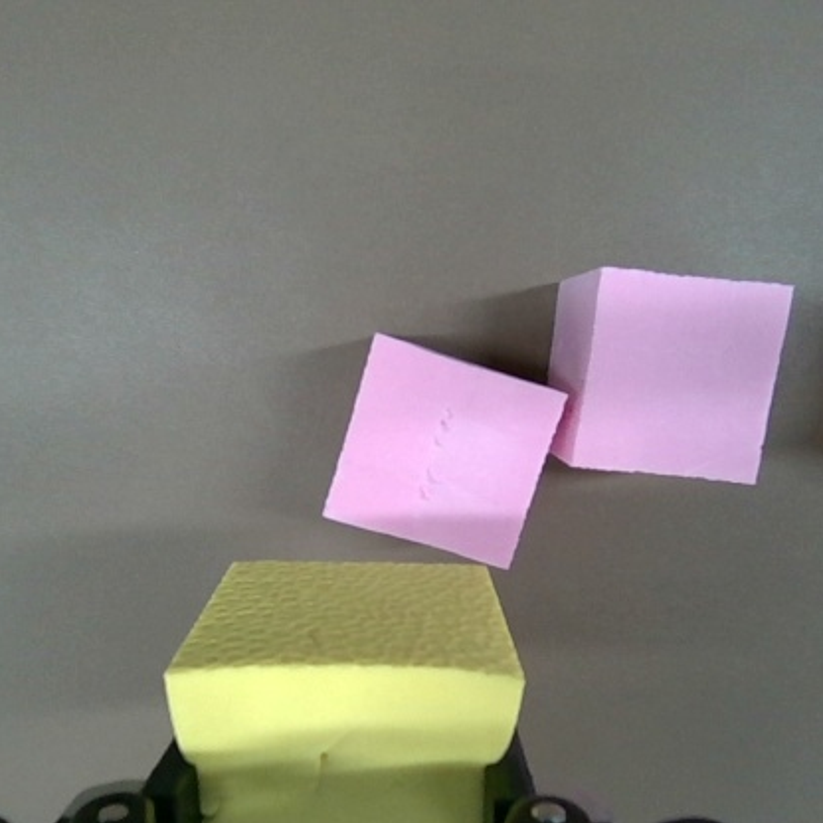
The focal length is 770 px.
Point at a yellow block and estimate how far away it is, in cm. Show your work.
Position in the image: (345, 693)
Endpoints: (186, 755), (499, 755)
Apparent span = 499 − 186 = 313 px
Actual span ≈ 5.4 cm
Distance = focal length × actual span / apparent span = 770 × 5.4 / 313 = 13.3 cm
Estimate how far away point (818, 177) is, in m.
0.283
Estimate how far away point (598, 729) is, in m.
0.325
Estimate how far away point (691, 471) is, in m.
0.243
